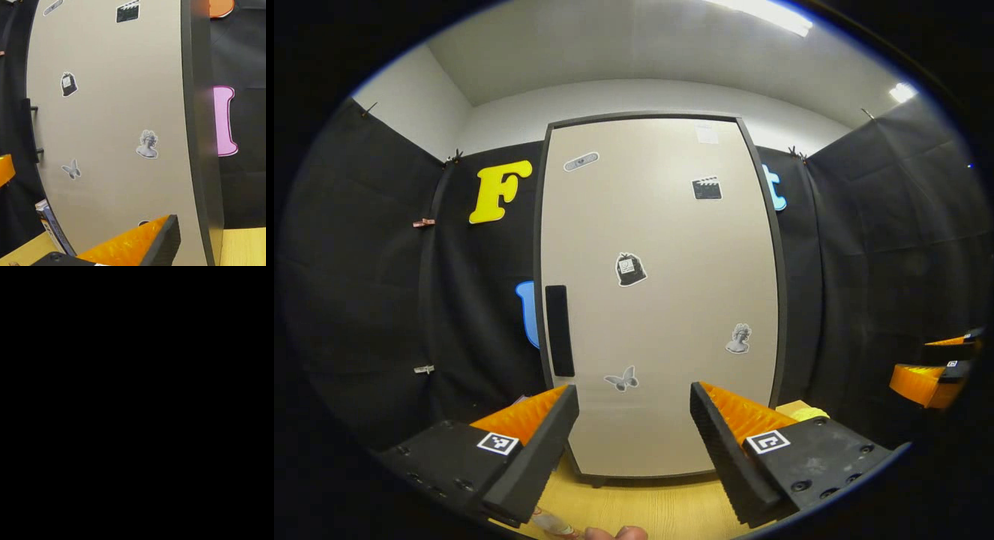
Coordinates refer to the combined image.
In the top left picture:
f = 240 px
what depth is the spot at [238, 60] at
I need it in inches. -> around 26.5 inches
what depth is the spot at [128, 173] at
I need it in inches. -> around 13.4 inches
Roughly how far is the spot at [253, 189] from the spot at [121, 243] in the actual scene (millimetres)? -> around 760 millimetres
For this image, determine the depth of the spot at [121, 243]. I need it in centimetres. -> around 11.8 centimetres
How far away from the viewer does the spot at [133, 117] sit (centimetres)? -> around 32.0 centimetres
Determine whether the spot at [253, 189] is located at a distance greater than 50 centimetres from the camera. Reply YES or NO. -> YES
